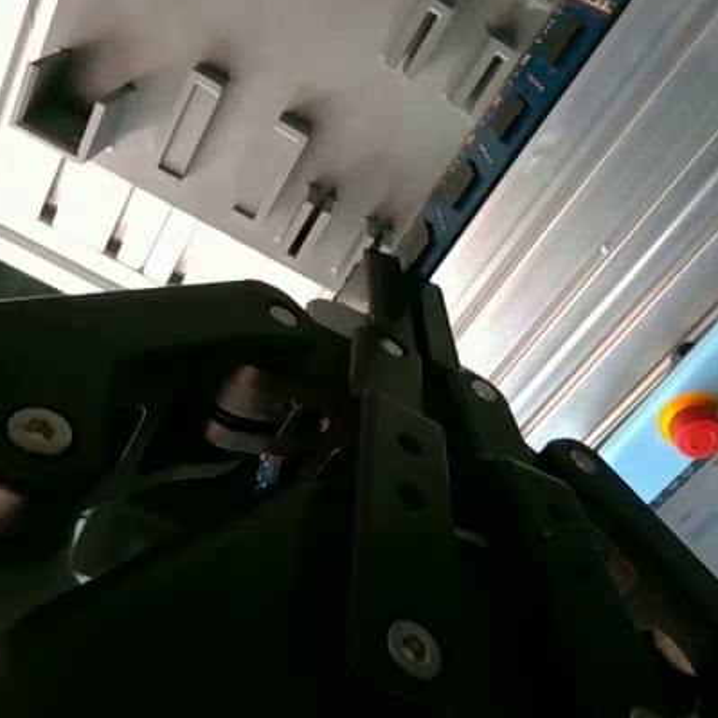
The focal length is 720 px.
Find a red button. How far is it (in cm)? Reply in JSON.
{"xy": [699, 432], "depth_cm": 39.2}
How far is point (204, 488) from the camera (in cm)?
10.9
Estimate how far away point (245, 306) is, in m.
0.116
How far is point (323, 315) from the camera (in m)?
0.139
